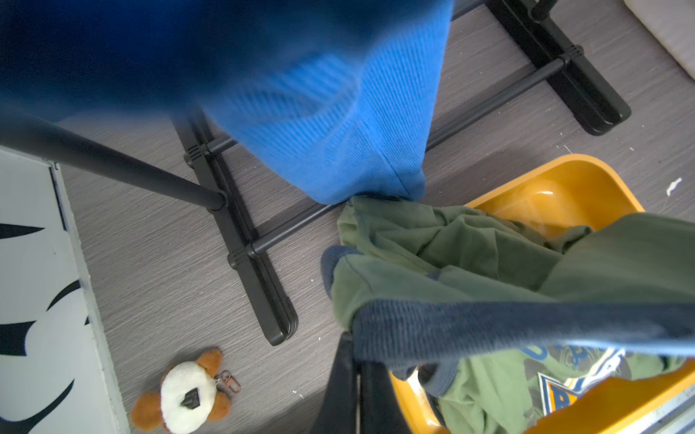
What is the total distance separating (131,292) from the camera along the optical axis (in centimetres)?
35.0

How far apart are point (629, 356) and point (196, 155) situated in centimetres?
53.1

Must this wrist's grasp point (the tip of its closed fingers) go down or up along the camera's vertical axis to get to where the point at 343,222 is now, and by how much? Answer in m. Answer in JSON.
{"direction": "up", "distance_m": 0.035}

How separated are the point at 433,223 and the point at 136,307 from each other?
1.385 ft

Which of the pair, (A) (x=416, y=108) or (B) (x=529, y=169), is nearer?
(A) (x=416, y=108)

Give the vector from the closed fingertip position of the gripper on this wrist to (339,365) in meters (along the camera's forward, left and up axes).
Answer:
(-0.017, 0.005, 0.003)

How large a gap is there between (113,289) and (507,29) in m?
0.725

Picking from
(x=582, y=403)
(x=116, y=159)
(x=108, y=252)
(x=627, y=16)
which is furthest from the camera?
(x=627, y=16)

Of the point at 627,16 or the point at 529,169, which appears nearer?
the point at 529,169

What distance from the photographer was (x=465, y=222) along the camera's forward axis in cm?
25.1

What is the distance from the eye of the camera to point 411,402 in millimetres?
300

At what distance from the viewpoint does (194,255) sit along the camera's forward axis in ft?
1.169

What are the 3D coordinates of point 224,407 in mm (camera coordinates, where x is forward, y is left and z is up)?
(310, 166, -237)

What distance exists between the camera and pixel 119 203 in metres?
0.375

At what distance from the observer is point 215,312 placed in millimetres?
340

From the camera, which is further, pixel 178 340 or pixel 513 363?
pixel 178 340

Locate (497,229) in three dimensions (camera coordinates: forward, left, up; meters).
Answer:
(0.255, -0.149, -0.020)

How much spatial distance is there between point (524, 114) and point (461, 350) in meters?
0.425

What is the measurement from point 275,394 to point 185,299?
0.176 metres

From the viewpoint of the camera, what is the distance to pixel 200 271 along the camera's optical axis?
13.83 inches

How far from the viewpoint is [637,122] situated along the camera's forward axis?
376mm

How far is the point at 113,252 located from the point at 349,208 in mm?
369

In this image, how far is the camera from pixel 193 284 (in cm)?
34.8

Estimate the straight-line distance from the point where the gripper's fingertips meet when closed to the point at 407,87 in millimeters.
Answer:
106

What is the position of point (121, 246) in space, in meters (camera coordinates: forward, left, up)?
(0.363, 0.348, -0.052)

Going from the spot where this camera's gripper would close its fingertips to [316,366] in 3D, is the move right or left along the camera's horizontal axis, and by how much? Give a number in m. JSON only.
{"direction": "left", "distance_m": 0.050}

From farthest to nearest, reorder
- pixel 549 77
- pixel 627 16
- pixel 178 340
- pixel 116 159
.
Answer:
1. pixel 627 16
2. pixel 549 77
3. pixel 178 340
4. pixel 116 159
